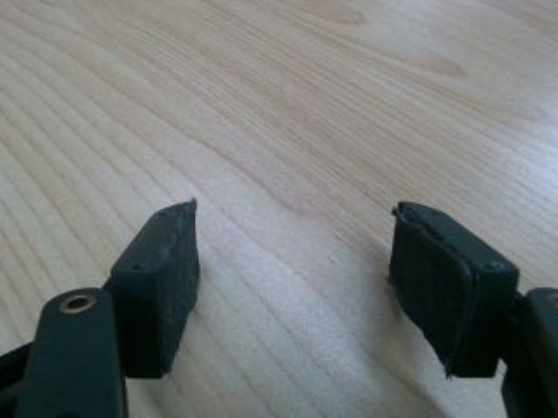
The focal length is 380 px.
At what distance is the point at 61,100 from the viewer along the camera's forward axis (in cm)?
14.1

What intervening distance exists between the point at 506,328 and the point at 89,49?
174 mm

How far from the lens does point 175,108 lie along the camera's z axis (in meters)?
0.14

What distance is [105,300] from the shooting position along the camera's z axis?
0.06 meters

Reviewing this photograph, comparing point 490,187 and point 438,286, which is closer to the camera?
point 438,286

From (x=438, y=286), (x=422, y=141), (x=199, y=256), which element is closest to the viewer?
(x=438, y=286)

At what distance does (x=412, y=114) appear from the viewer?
0.467ft

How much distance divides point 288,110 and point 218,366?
0.09m

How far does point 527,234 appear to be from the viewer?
0.386ft

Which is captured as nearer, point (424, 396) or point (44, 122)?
point (424, 396)

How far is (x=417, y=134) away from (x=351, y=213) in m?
0.04

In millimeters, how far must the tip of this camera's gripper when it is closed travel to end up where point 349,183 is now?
27

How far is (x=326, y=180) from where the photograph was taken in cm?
12.6

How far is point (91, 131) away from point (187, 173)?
41 millimetres

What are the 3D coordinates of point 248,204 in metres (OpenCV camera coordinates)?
(-0.010, -0.001, 0.120)

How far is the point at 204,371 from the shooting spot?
0.10 metres

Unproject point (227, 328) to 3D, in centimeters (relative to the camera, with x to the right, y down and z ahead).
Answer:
(-1.4, 3.2, 10.0)

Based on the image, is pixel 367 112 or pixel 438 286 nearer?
pixel 438 286

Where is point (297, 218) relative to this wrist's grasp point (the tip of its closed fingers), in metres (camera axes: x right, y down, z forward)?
(0.001, -0.003, 0.005)

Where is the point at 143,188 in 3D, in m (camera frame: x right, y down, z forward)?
(-0.044, -0.007, 0.122)

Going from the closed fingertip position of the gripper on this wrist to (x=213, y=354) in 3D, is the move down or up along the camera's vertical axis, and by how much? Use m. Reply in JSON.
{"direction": "down", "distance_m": 0.031}

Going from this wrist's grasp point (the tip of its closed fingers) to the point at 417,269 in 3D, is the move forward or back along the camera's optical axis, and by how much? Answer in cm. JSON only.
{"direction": "back", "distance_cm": 3.0}

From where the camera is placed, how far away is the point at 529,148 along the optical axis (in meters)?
0.14

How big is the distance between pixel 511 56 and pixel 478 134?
0.167 ft

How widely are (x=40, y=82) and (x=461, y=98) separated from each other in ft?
0.54

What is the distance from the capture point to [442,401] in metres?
0.09

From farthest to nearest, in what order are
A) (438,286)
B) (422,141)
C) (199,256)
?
(422,141), (199,256), (438,286)
